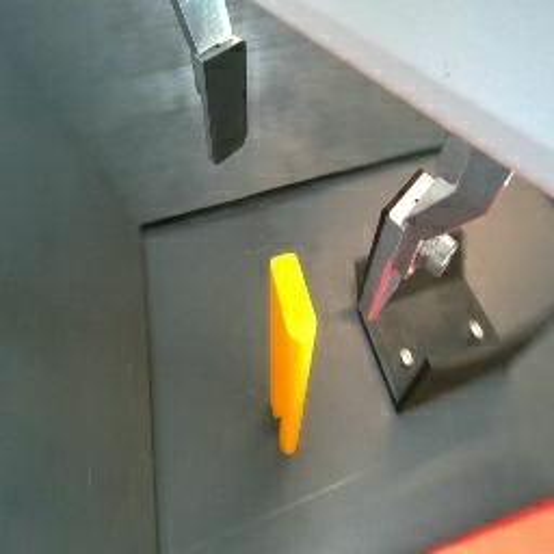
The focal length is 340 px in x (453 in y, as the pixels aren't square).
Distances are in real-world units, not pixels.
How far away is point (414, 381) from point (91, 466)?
0.240 meters

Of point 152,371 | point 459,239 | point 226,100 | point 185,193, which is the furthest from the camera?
point 185,193

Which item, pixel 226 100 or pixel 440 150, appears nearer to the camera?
pixel 226 100

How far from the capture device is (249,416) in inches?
11.62

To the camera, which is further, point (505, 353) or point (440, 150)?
point (440, 150)

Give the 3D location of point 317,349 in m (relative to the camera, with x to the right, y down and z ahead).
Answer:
(0.044, 0.050, 0.324)

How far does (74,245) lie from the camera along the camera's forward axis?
0.299 metres

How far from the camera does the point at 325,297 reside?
0.350 meters

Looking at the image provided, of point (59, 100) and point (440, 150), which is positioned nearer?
point (59, 100)

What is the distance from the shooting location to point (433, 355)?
31.4cm

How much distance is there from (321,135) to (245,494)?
0.306m

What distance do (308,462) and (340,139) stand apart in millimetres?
283

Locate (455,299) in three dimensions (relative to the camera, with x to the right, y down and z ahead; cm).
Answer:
(18.7, 1.5, 34.0)

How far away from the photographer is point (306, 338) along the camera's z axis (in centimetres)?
16.2

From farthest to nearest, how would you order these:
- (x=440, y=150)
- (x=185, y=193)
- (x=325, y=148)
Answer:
(x=440, y=150)
(x=325, y=148)
(x=185, y=193)

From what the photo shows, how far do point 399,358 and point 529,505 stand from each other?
4.93 inches

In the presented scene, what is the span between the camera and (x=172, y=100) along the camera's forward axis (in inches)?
14.66

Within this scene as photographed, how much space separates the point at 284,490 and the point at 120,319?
181 mm

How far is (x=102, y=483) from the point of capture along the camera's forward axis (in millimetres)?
233

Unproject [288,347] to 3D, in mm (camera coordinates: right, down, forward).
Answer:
(9, 26, 171)

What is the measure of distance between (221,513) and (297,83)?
34.5cm

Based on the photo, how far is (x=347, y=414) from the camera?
0.297m

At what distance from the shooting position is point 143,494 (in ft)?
0.829
